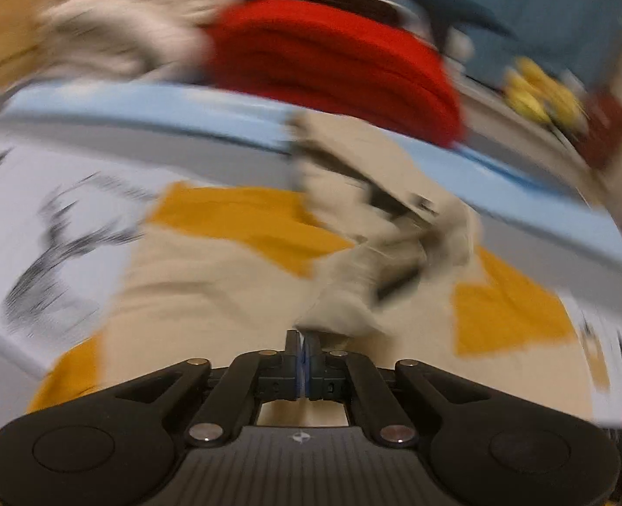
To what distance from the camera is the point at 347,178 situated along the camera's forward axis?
15.13 inches

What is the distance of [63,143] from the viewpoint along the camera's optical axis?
0.40 meters

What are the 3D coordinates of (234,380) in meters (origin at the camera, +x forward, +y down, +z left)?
(0.084, 0.035, 0.021)

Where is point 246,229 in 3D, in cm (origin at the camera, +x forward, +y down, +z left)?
(30.6, -2.2, 6.2)

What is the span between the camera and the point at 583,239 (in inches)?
24.40

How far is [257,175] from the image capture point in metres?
0.45

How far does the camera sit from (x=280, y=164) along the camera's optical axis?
1.605 feet

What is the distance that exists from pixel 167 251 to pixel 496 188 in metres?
0.66

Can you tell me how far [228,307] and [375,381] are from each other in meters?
0.20

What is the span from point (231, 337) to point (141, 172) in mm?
288

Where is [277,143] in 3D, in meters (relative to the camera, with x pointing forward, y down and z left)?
(0.519, -0.184, 0.056)

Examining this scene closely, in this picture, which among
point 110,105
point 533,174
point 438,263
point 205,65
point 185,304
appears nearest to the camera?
point 185,304

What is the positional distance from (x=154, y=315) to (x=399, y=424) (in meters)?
0.23

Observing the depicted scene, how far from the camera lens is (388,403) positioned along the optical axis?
72 mm

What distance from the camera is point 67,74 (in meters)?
0.57

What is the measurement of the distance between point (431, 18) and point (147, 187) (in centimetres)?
76.4

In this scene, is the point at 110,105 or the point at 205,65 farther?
the point at 205,65

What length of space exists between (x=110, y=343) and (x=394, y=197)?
349 millimetres

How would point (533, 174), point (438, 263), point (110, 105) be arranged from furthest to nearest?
point (533, 174)
point (110, 105)
point (438, 263)

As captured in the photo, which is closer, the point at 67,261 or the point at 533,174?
the point at 67,261

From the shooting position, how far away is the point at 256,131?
52.1 cm

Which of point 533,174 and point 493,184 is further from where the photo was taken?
point 533,174

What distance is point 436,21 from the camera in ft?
2.02
